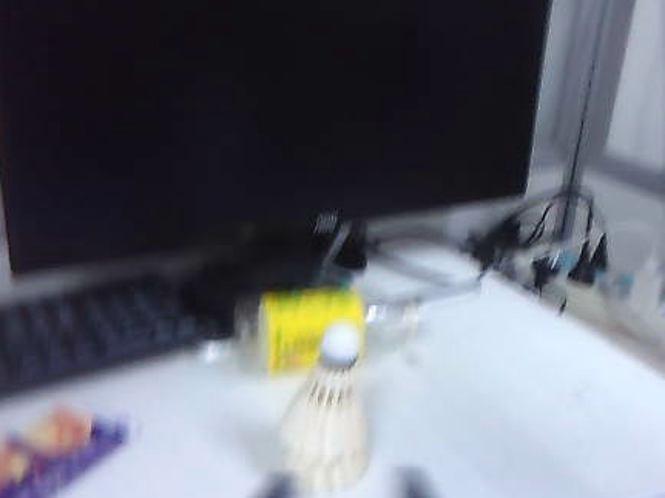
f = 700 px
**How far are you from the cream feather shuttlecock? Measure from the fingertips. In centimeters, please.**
40.6 cm

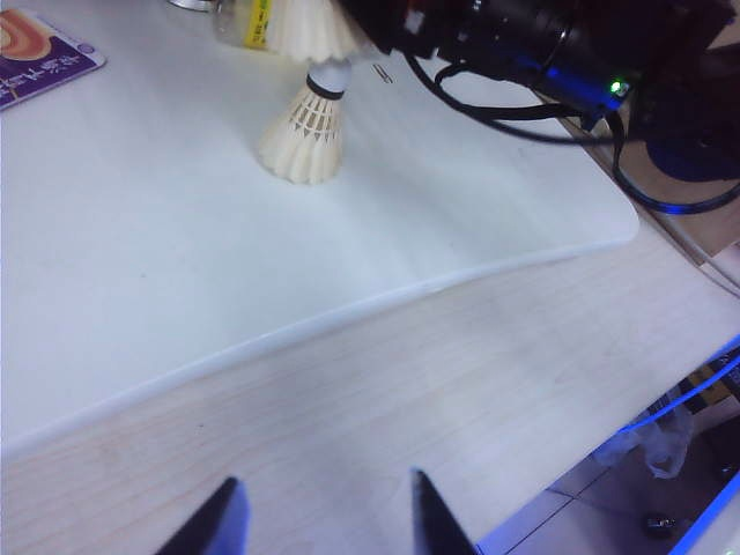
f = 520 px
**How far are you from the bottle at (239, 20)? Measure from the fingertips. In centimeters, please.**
42.6 cm

